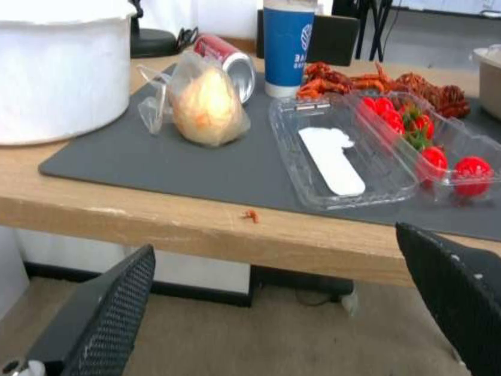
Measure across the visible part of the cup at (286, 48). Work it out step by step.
Actual size ≈ 6.4 cm
Opposite edges: (264, 48), (307, 48)
Size in the image = 307 - 264 = 43 px
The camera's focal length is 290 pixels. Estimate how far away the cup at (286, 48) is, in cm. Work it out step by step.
Depth = focal length × actual size / size in the image = 290 × 6.4 / 43 = 43.2 cm
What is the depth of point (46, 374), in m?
0.066
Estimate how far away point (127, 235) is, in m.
0.231
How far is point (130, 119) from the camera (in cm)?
35.7
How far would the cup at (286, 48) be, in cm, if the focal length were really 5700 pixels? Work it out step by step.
Depth = focal length × actual size / size in the image = 5700 × 6.4 / 43 = 848.4 cm
